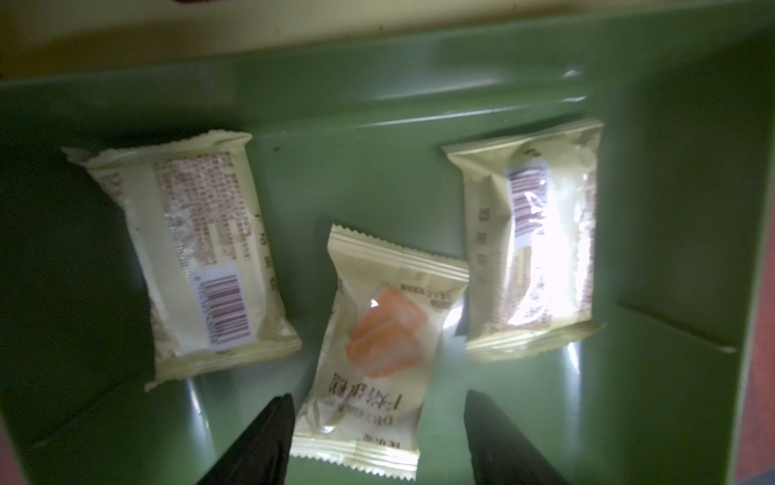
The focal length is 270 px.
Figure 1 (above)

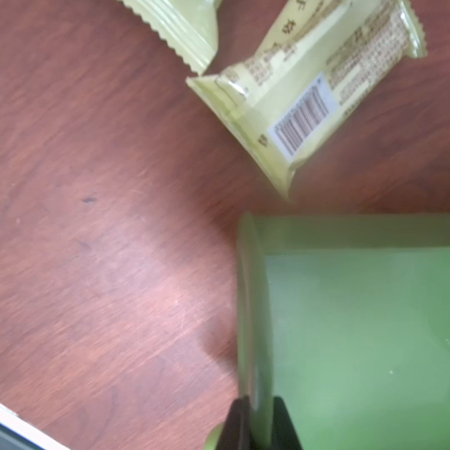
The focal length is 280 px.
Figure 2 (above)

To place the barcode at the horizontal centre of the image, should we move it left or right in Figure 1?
right
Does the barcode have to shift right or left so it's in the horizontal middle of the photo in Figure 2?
left
